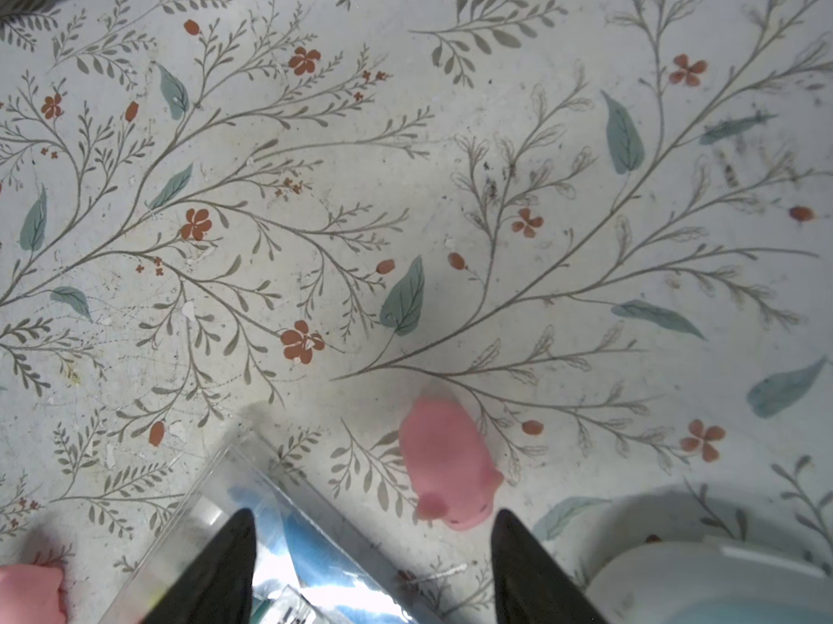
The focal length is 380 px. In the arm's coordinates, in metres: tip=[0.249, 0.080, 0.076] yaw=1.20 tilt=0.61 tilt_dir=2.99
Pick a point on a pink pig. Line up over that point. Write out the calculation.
Pink pig: pixel (456, 478)
Spot straight below the gripper: (394, 461)
Error right in the picture ~ 0.024 m
Error up in the picture ~ 0.001 m
Picture right, in the arm's axes = (cos(yaw), sin(yaw)) = (cos(1.20), sin(1.20)) = (0.362, 0.932)
Picture up, in the arm's axes = (-sin(yaw), cos(yaw)) = (-0.932, 0.362)
Move = error right * picture right + error up * picture up = 0.024 * (0.362, 0.932) + 0.001 * (-0.932, 0.362) = (0.008, 0.023) m
New position = tip + move = (0.249, 0.080) + (0.008, 0.023) = (0.257, 0.103) m
Length of the move = sqrt(0.008**2 + 0.023**2) = 0.024 m
Lined up already (within 0.02 m)? 0.024 >= 0.02, so no
